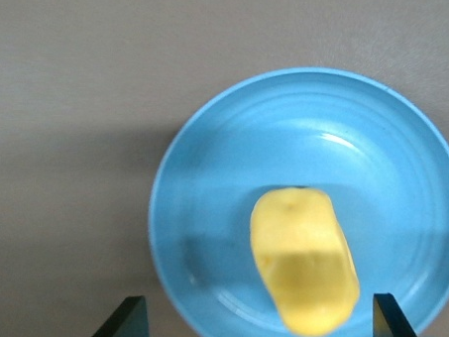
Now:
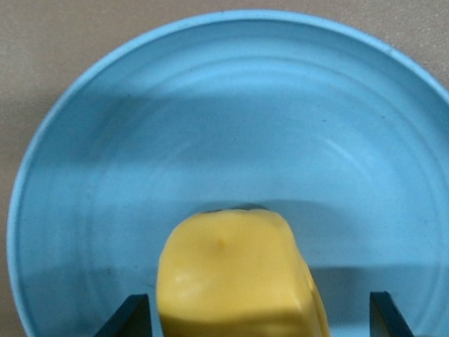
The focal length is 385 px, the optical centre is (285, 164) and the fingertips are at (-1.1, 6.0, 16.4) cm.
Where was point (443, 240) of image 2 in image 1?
[425, 207]
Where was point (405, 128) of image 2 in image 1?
[398, 135]
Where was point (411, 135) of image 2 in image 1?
[402, 140]
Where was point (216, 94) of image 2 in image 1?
[277, 118]
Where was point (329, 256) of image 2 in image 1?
[352, 219]
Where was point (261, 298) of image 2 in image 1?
[316, 237]
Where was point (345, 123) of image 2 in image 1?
[360, 133]
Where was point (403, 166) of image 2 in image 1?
[398, 159]
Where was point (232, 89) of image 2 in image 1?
[287, 114]
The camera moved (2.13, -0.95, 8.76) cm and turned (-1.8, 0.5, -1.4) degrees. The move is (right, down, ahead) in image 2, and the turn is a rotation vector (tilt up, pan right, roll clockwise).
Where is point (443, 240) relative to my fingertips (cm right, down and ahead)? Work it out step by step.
Same point in image 1: (425, 207)
Lens distortion: small
Corrected for the turn = (425, 207) rotated by (1.8, -0.5, 1.4) degrees = (420, 198)
Shift in y = 198 - 240 = -42 px
Pixels from centre = 198 - 164 = 34 px
Depth = (focal length · move down - pixels from centre · move ahead) / shift = (385 · (-0.95) - 34 · 8.76) / (-42) = (-365.75 - 297.84) / (-42) = -663.59 / (-42) = 15.8 cm
Right of the camera = (x - centre x) · depth / focal length = (443 - 285) · 15.8 / 385 = 6.5 cm
Down from the camera = (y - centre y) · depth / focal length = (240 - 164) · 15.8 / 385 = 3.1 cm
Offset = (right, down, depth) - fingertips = (6.5, 3.1, 15.8) - (-1.1, 6.0, 16.4) = (7.6, -2.9, -0.6) cm
Would the fingertips close on that exact spot? no
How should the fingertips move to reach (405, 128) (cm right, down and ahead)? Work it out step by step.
Same point in image 1: (398, 135)
Lens distortion: small
Corrected for the turn = (398, 135) rotated by (1.8, -0.5, 1.4) degrees = (395, 126)
Shift in x = 395 - 405 = -10 px
Pixels from centre = 395 - 285 = 110 px
Depth = (focal length · move right - pixels from centre · move ahead) / shift = (385 · 2.13 - 110 · 8.76) / (-10) = (820.05 - 963.6) / (-10) = -143.55 / (-10) = 14.4 cm
Right of the camera = (x - centre x) · depth / focal length = (405 - 285) · 14.4 / 385 = 4.5 cm
Down from the camera = (y - centre y) · depth / focal length = (128 - 164) · 14.4 / 385 = -1.3 cm
Offset = (right, down, depth) - fingertips = (4.5, -1.3, 14.4) - (-1.1, 6.0, 16.4) = (5.6, -7.3, -2.0) cm
Would the fingertips close on that exact spot? no
